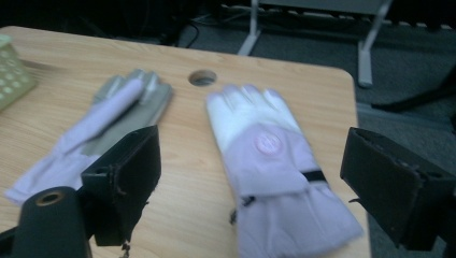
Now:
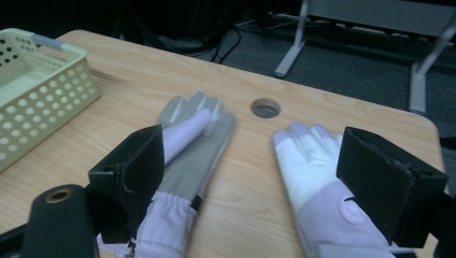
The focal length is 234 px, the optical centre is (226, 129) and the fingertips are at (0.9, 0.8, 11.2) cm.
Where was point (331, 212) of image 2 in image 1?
[251, 148]
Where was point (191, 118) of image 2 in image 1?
[123, 89]
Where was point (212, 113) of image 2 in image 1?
[147, 85]
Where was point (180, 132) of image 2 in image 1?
[111, 102]
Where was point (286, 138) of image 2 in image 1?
[216, 97]
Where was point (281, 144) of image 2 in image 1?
[211, 103]
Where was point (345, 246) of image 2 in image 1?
[261, 172]
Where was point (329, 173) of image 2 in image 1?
[251, 118]
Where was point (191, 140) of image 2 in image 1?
[125, 108]
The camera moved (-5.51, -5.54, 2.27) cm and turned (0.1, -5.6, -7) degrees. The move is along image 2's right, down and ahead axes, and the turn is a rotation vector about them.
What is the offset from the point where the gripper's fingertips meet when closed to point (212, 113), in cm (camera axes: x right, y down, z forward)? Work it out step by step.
Same point in image 1: (147, 85)
Lens distortion: small
Corrected for the turn = (147, 85) rotated by (-0.1, 5.6, 7) degrees = (177, 79)
Disparity in x = 177 - 212 = -35 px
Pixels from centre = 177 - 226 = -49 px
Depth = (focal length * move right - pixels from centre * move ahead) / disparity = (234 * (-5.51) - (-49) * 2.27) / (-35) = (-1289.34 - (-111.23)) / (-35) = -1178.11 / (-35) = 33.7 cm
Right of the camera = (x - centre x) * depth / focal length = (212 - 226) * 33.7 / 234 = -2.0 cm
Down from the camera = (y - centre y) * depth / focal length = (113 - 129) * 33.7 / 234 = -2.3 cm
Offset = (right, down, depth) - fingertips = (-2.0, -2.3, 33.7) - (0.9, 0.8, 11.2) = (-2.9, -3.1, 22.5) cm
Is that point where the fingertips would close? no
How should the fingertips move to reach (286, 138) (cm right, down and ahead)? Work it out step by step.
Same point in image 1: (216, 97)
Lens distortion: small
Corrected for the turn = (216, 97) rotated by (-0.1, 5.6, 7) degrees = (243, 98)
Disparity in x = 243 - 286 = -43 px
Pixels from centre = 243 - 226 = 17 px
Depth = (focal length * move right - pixels from centre * move ahead) / disparity = (234 * (-5.51) - 17 * 2.27) / (-43) = (-1289.34 - 38.59) / (-43) = -1327.93 / (-43) = 30.9 cm
Right of the camera = (x - centre x) * depth / focal length = (286 - 226) * 30.9 / 234 = 7.9 cm
Down from the camera = (y - centre y) * depth / focal length = (138 - 129) * 30.9 / 234 = 1.2 cm
Offset = (right, down, depth) - fingertips = (7.9, 1.2, 30.9) - (0.9, 0.8, 11.2) = (7.0, 0.4, 19.7) cm
Is that point where the fingertips would close? no
